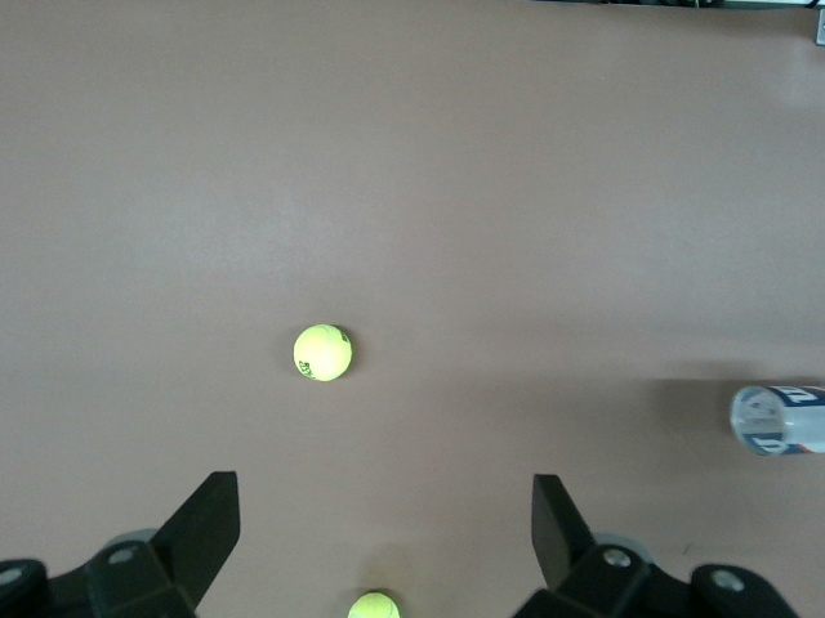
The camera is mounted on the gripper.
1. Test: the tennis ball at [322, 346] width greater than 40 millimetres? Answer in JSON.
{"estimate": true}
